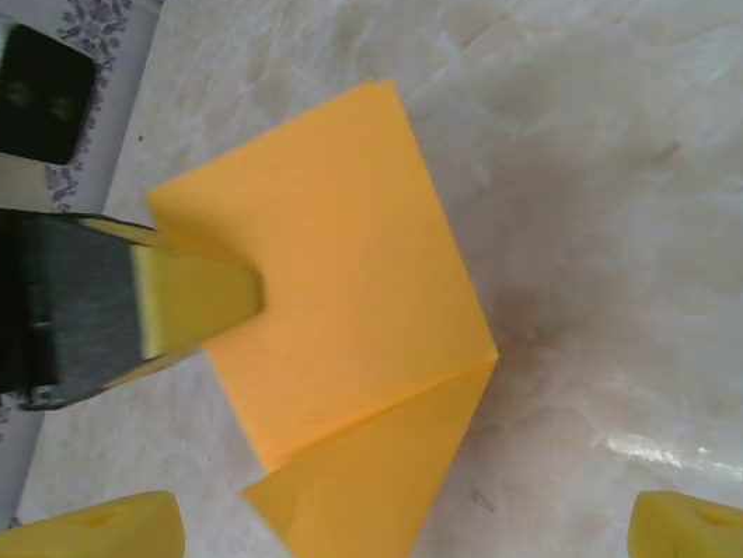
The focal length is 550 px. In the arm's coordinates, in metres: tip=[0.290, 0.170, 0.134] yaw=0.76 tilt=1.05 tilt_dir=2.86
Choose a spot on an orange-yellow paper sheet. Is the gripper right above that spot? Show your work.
Orange-yellow paper sheet: at (355, 380)
Spot straight below the gripper: (656, 527)
Error right in the image ≈ -0.057 m
Error up in the image ≈ 0.043 m
Image right, in the arm's axes = (cos(yaw), sin(yaw)) = (cos(0.76), sin(0.76)) = (0.725, 0.689)
Image up, in the arm's axes = (-sin(yaw), cos(yaw)) = (-0.689, 0.725)
Move = error right · image right + error up · image up = -0.057 · (0.725, 0.689) + 0.043 · (-0.689, 0.725) = (-0.071, -0.008) m
Target = tip + move = (0.290, 0.170) + (-0.071, -0.008) = (0.219, 0.162) m
Length of the move = √((-0.071)² + (-0.008)²) = 0.071 m
Lined up (within 0.02 m)? 0.071 ≥ 0.02, so no
